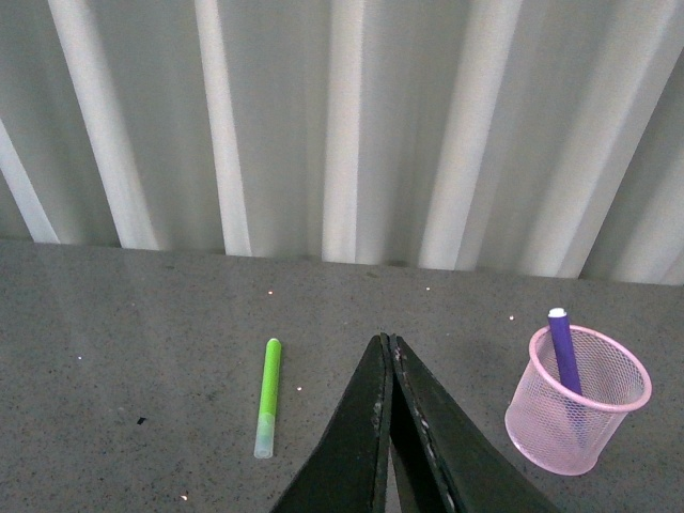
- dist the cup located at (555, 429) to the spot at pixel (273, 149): 441 mm.
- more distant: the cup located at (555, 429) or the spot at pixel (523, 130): The spot at pixel (523, 130).
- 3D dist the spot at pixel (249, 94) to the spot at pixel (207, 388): 331 mm.
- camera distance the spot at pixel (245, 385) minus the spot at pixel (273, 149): -128 mm.
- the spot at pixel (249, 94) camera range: 496 mm.
